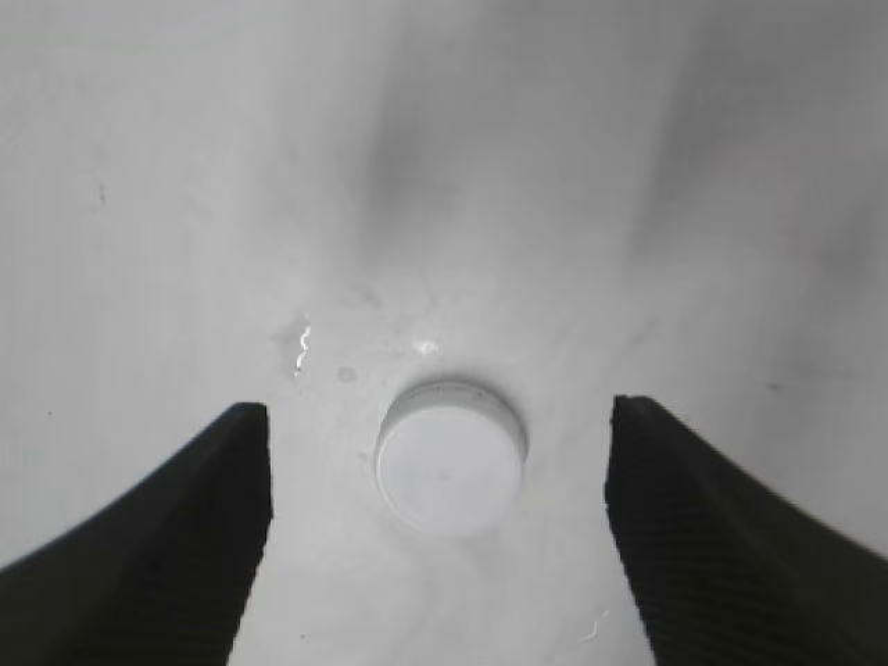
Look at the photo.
**Question:** What's the lateral misalignment of the matt white plastic cap relative to the jaws?
**Answer:** About 0.004 metres right, I think.

**Question:** How far in front of the end effector tip, along its axis, is the matt white plastic cap?
**Answer:** Something like 0.045 metres.

